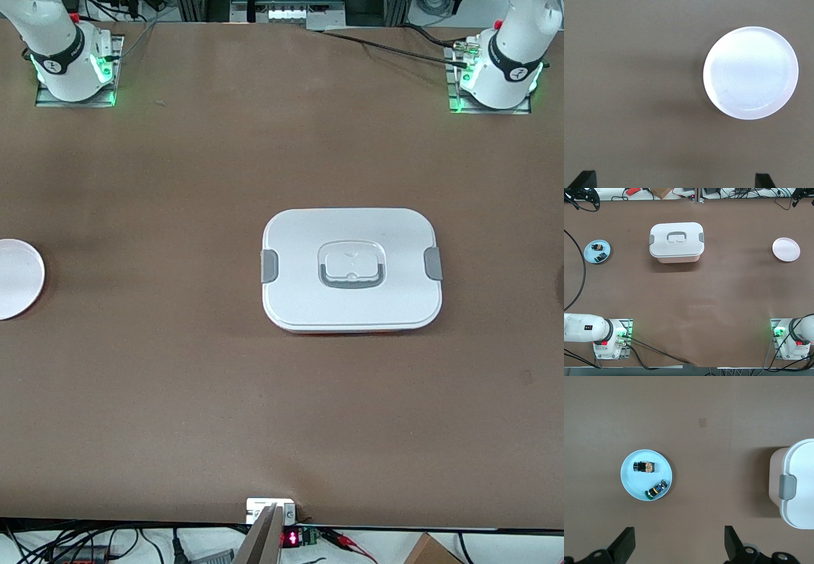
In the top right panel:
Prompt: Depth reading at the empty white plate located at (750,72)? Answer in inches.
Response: It's about 21.1 inches away.

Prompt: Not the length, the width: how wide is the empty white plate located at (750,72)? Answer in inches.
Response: It measures about 7.4 inches.

